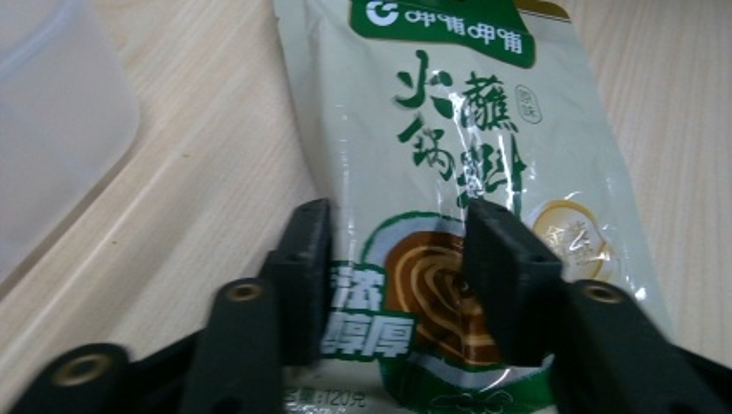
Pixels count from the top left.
### Say the depth of the sauce packet at (449, 130). Round it.
12 cm

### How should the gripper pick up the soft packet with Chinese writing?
Gently, without squeezing hard enough to burst it.

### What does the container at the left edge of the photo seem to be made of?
It seems to be made of translucent plastic.

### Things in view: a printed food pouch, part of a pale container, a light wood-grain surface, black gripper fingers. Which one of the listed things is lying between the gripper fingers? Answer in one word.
Pouch

### What is the true 3D distance from the sauce packet at (449, 130) to the surface at (422, 107)? Round it.
1 cm

### Which has the larger depth value, the surface at (408, 200) or the surface at (156, 194)?
The surface at (156, 194)

